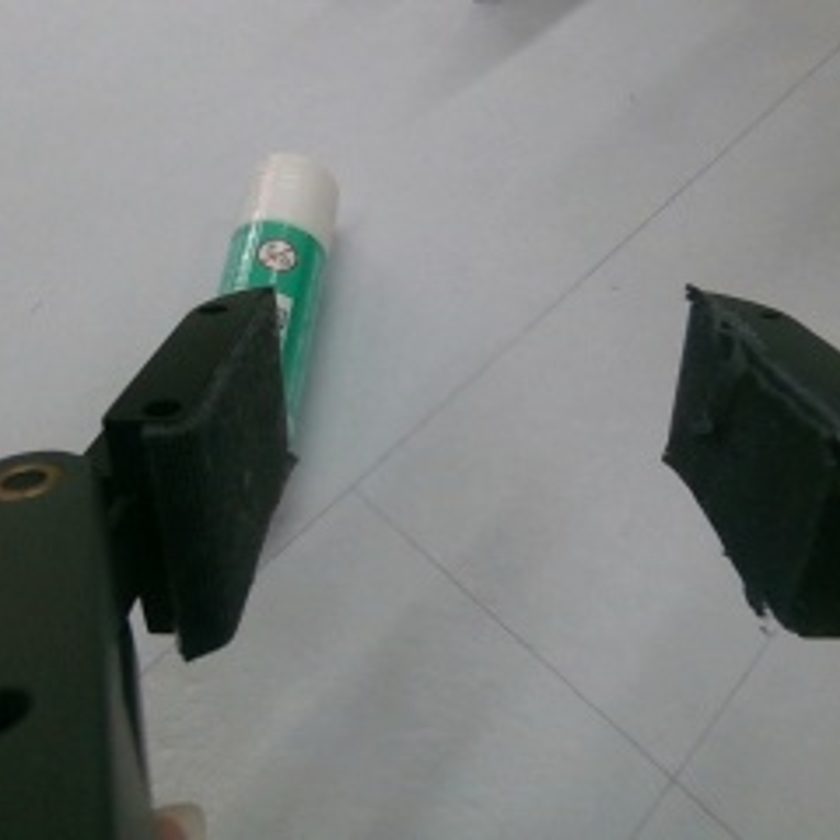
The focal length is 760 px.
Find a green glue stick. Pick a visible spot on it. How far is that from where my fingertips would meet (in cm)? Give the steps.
Where the fingertips would meet: at (464, 387), depth ≈ 10.8 cm
Green glue stick: at (285, 236), depth ≈ 18.8 cm
Ahead = object depth − fingertip depth = 18.8 − 10.8 = 8.0 cm
Right of the fingertips ≈ -4.1 cm
Down from the fingertips ≈ -4.1 cm
Straight-line distance = √(ahead² + right² + down²) = √(8.0² + (-4.1)² + (-4.1)²) = 9.9 cm
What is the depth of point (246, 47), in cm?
26.4
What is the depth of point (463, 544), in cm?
17.4
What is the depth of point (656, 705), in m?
0.157
